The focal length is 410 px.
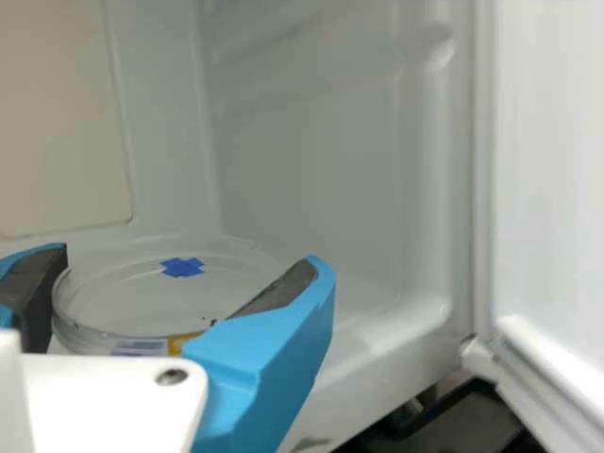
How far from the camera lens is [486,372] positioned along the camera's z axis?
0.222 meters

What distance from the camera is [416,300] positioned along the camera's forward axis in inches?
9.21

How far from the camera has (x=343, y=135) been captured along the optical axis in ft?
0.872

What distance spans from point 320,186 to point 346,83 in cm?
7.2

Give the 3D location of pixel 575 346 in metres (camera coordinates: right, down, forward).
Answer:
(0.096, 0.043, 0.148)

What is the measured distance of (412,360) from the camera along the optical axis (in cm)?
20.9

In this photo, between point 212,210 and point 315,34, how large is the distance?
20.9 cm

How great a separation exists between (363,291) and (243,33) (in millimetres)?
233

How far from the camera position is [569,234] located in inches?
5.69

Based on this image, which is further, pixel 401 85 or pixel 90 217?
pixel 90 217

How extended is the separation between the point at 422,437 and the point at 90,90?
0.359 metres

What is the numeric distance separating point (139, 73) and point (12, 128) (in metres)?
0.111

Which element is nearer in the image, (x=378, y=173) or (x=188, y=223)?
(x=378, y=173)

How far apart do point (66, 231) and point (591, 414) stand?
37.2 cm

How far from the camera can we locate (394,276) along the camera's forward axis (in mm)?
247

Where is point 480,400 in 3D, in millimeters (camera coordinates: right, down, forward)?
(94, 94, 223)

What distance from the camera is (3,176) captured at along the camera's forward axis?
323 mm

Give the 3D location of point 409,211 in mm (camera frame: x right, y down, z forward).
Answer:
(58, -8, 232)

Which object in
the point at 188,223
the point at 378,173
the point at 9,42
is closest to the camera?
the point at 378,173

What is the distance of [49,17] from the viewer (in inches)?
13.12

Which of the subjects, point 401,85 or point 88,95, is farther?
point 88,95

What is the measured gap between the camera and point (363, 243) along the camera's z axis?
0.866ft

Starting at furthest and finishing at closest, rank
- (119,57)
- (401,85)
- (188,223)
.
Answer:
(188,223) → (119,57) → (401,85)
